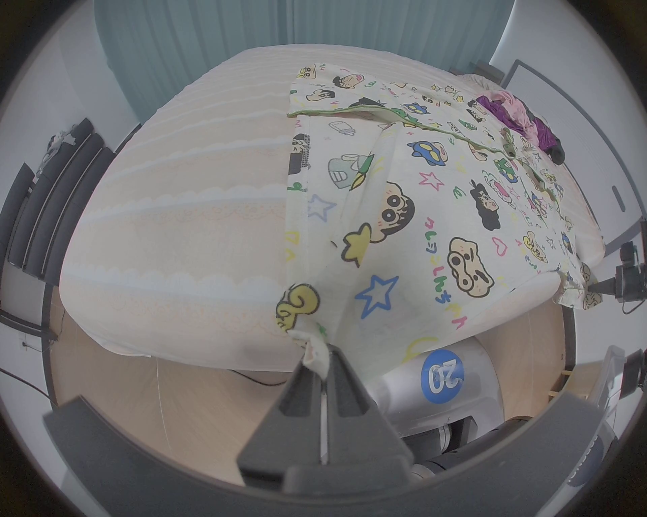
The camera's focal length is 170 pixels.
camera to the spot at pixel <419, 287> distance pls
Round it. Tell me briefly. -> About 0.10 m from the camera.
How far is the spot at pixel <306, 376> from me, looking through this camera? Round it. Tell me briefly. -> Estimated at 0.07 m.
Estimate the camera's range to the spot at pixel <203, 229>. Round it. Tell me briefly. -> I'd estimate 0.12 m.
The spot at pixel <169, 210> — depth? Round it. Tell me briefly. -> It's about 0.12 m away.
